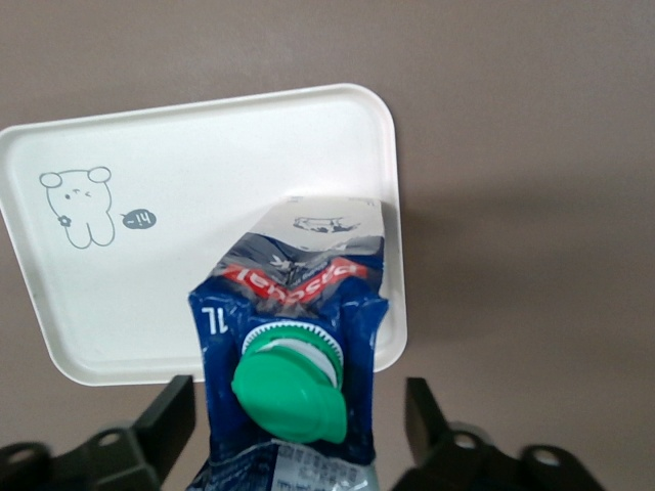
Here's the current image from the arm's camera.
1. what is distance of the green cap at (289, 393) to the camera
Roughly 0.121 m
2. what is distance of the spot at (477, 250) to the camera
Roughly 0.301 m
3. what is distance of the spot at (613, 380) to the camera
Roughly 0.320 m
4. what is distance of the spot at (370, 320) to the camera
Roughly 0.129 m
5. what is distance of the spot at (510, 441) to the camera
Roughly 0.343 m
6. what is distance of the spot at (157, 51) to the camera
Roughly 0.281 m
